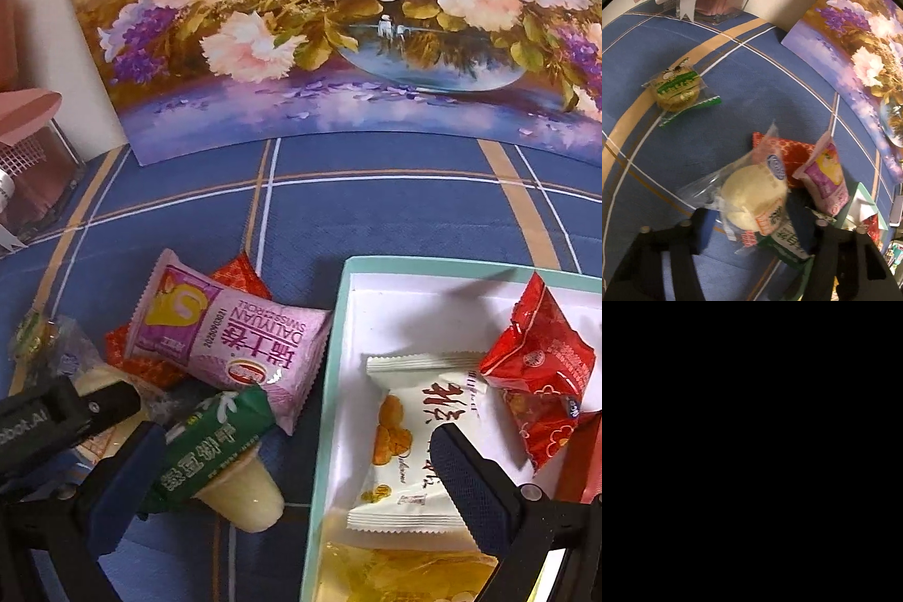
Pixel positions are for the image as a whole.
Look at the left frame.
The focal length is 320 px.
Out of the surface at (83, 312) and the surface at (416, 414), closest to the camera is the surface at (416, 414).
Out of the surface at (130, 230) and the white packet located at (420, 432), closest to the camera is the white packet located at (420, 432).
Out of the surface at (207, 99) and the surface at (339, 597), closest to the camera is the surface at (339, 597).
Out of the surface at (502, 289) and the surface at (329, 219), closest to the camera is the surface at (502, 289).
